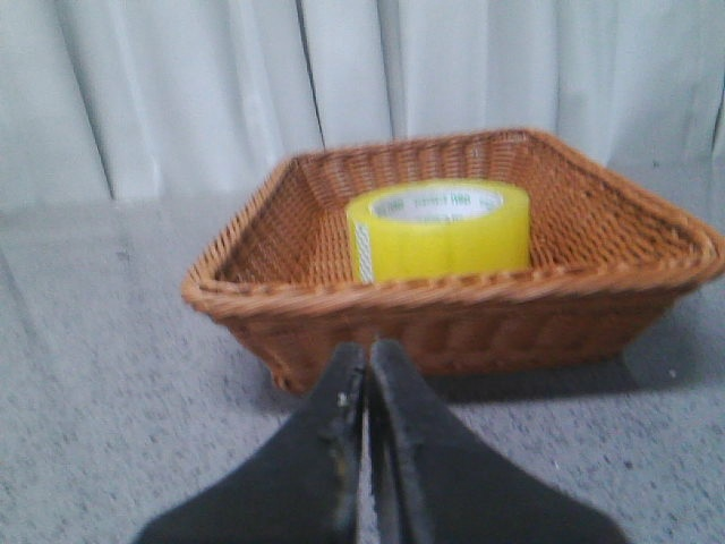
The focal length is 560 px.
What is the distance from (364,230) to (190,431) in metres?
0.135

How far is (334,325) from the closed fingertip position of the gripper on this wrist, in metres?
0.120

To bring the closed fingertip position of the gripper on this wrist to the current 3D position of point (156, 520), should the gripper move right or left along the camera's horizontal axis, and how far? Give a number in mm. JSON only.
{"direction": "left", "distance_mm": 18}

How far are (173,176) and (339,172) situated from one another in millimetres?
263

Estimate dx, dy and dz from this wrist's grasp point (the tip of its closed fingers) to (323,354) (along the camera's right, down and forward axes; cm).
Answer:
(-1.8, 1.5, 13.9)

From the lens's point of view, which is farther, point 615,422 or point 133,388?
point 133,388

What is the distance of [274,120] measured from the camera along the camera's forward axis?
0.637 metres

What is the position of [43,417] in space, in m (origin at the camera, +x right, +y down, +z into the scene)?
(-0.160, 0.084, 0.282)

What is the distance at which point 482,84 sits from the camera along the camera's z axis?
610 mm

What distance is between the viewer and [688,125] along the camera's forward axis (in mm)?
600

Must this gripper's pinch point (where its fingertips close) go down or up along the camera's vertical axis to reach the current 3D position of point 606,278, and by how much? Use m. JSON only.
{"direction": "up", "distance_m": 0.022}

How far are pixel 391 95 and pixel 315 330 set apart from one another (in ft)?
1.469

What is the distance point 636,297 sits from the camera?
9.05 inches

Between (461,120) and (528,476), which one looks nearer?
(528,476)

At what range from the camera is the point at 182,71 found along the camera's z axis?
63.4cm

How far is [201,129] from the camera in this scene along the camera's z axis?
66.1cm

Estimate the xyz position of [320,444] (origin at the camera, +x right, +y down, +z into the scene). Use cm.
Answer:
(-0.5, 2.5, 7.1)

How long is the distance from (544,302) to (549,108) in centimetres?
45.4

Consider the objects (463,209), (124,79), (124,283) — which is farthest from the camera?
(124,79)

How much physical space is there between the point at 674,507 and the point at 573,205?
0.218 meters

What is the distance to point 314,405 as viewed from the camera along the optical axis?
8.2cm

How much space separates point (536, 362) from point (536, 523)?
0.229 meters

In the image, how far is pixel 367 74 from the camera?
24.01 inches

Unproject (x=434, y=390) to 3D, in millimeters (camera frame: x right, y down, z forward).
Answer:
(34, 68, 270)

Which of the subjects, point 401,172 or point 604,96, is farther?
point 604,96

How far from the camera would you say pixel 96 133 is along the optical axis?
2.248 ft

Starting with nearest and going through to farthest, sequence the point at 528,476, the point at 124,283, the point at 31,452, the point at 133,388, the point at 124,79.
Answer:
the point at 528,476
the point at 31,452
the point at 133,388
the point at 124,283
the point at 124,79
